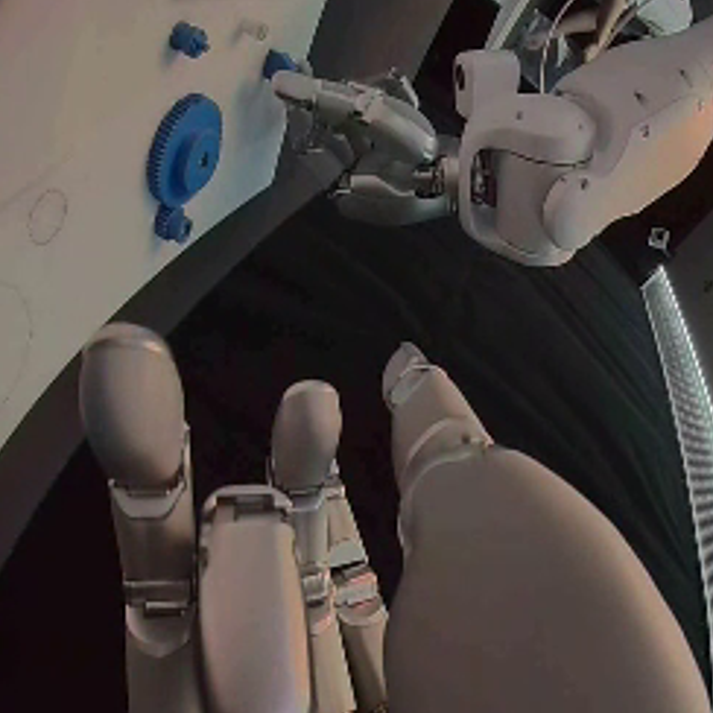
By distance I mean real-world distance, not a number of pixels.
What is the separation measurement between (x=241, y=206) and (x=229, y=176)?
59 millimetres

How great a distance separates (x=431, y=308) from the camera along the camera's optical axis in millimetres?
1090

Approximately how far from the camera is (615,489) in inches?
41.45

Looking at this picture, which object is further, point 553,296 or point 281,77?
point 553,296

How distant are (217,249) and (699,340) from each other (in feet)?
8.149

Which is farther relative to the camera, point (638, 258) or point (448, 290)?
point (638, 258)

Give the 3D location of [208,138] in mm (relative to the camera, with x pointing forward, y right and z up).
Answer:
(246, -97, 116)

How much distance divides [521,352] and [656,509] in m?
0.709

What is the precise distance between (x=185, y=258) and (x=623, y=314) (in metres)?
2.323

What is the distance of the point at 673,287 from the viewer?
2.196 metres

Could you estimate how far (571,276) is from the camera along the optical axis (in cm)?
178.3

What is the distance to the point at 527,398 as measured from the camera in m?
1.079

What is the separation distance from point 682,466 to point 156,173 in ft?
6.722

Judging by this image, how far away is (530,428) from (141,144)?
103.4 cm

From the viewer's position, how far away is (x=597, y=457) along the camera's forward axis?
1.094 m

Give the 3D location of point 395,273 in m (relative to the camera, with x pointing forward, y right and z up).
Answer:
(1.096, 0.105, 0.186)

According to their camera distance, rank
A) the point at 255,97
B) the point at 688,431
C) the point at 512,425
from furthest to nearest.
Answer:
the point at 688,431, the point at 512,425, the point at 255,97

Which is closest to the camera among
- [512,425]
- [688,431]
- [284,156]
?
[284,156]

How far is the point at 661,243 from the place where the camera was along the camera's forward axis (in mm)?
2358

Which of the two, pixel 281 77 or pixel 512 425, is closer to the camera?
pixel 281 77

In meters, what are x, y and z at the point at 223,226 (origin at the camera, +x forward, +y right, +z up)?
(0.376, -0.128, 0.104)

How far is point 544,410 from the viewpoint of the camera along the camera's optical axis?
109.1cm

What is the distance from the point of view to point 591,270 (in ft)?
6.689
